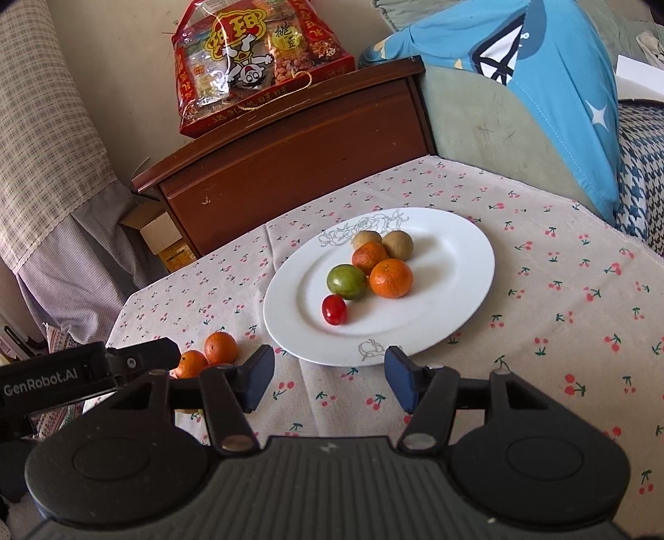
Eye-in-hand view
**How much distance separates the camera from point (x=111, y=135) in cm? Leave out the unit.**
66.9

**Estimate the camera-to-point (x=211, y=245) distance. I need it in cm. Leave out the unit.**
49.1

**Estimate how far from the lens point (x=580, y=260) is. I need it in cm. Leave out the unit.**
18.5

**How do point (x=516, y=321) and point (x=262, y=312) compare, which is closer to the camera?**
point (x=516, y=321)

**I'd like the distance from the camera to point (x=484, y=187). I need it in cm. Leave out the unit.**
32.3

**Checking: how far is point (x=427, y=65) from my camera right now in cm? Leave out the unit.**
35.9

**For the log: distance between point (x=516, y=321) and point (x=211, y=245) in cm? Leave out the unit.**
45.8

